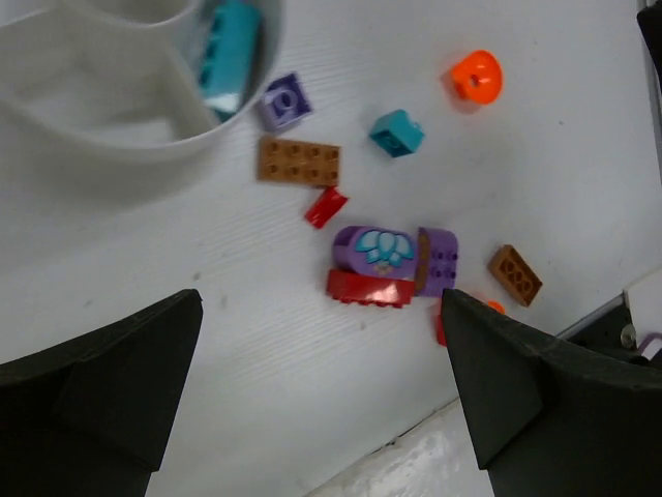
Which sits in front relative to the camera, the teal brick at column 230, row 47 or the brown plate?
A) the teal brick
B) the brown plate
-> A)
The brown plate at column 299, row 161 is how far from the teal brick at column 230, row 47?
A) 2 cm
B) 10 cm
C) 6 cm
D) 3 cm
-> B)
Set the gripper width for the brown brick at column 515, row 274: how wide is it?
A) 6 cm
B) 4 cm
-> B)
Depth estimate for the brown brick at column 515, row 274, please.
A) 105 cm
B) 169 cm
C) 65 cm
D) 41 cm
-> D)
